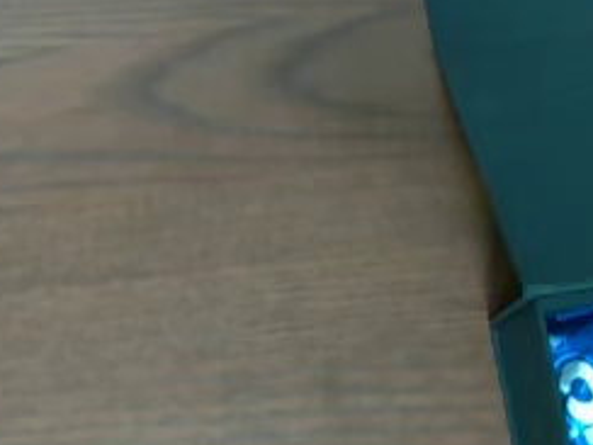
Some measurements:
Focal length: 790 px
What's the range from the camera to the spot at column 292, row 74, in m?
0.463 m.

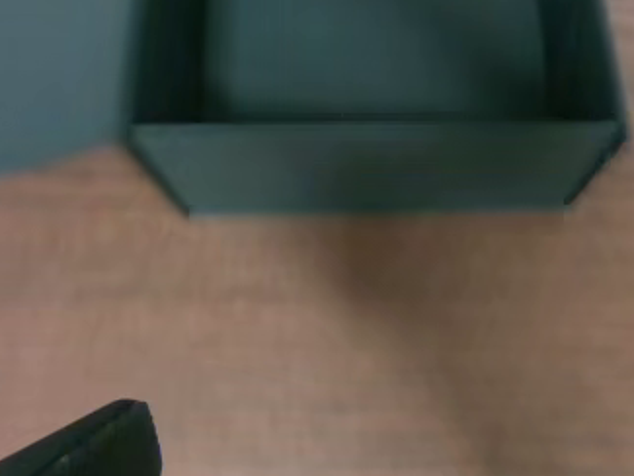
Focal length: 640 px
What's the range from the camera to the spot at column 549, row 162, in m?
0.244 m.

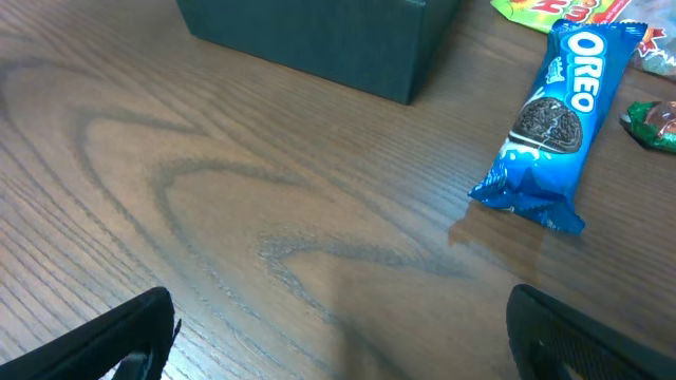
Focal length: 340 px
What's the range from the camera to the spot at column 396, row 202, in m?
0.212 m.

